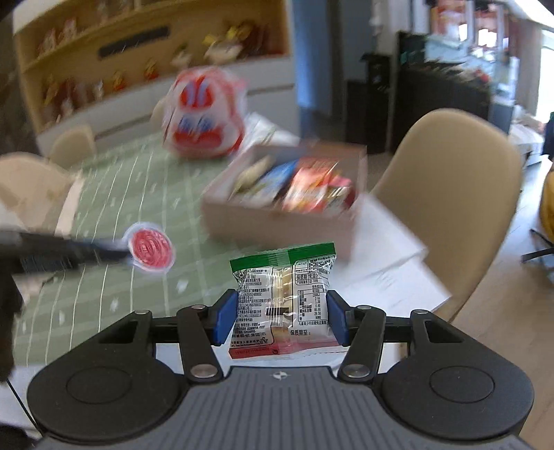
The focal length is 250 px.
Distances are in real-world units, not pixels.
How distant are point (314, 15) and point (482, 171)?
3.130 m

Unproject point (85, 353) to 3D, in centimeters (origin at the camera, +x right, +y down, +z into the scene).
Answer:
(-5.5, 3.4, 5.2)

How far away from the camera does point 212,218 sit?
0.331m

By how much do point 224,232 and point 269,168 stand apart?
169 millimetres

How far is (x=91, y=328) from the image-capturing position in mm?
240

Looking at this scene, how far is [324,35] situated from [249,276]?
134.26 inches

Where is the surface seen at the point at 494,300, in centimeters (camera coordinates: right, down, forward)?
(116.9, 36.9, 101.0)

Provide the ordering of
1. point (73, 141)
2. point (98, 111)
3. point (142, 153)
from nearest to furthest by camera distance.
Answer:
point (142, 153) < point (73, 141) < point (98, 111)

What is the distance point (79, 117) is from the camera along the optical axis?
1.051 meters

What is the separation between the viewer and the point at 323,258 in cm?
14.6

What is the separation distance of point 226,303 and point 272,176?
0.312 meters

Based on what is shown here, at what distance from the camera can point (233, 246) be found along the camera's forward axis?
13.29 inches

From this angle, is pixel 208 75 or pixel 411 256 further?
pixel 208 75

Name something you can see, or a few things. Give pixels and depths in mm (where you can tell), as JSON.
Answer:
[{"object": "green-topped snack packet", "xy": [284, 298], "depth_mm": 130}, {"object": "desk", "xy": [145, 194], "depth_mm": 475}, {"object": "small red-lidded cup", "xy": [150, 249]}, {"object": "cardboard box", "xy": [277, 222], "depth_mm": 299}]

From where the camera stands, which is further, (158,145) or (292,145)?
(158,145)

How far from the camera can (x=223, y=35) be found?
1267 millimetres

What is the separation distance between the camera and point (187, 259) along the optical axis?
32.5 centimetres

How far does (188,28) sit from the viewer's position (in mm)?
1176
